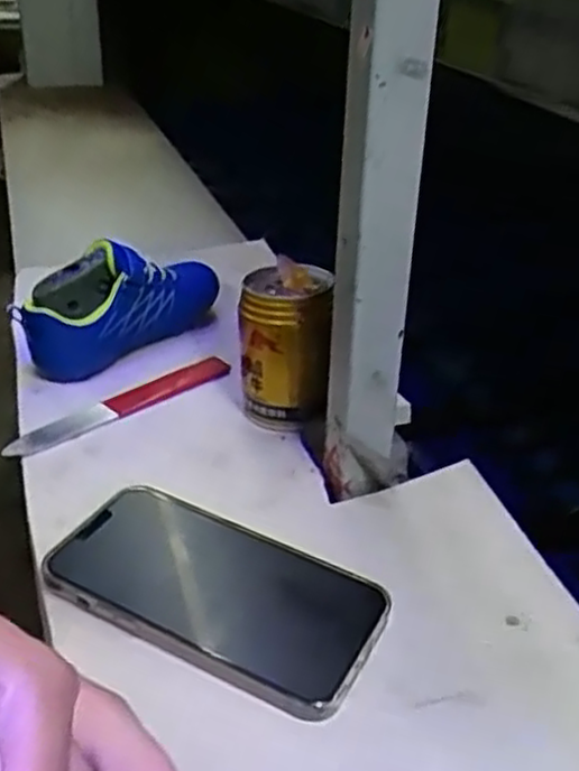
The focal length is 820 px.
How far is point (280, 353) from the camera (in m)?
0.503
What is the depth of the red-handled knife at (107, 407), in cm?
55.6
